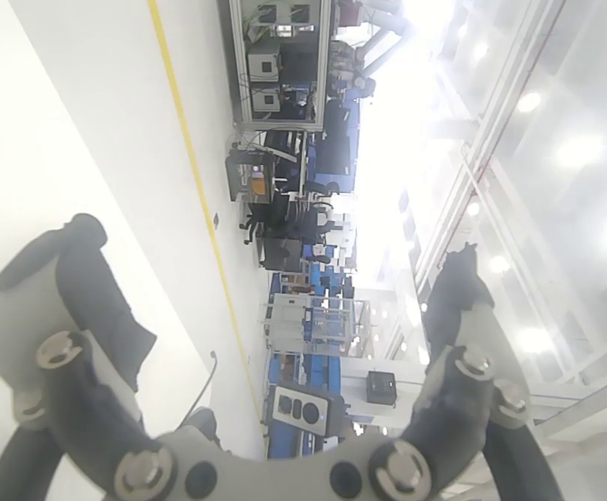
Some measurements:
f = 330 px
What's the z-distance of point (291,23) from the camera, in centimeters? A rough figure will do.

269

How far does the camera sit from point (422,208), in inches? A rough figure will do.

264

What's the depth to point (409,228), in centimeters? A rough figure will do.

687

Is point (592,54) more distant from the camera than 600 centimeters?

nope

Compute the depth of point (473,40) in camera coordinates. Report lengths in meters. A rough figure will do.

5.84

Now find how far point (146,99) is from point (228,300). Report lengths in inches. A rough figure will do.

87

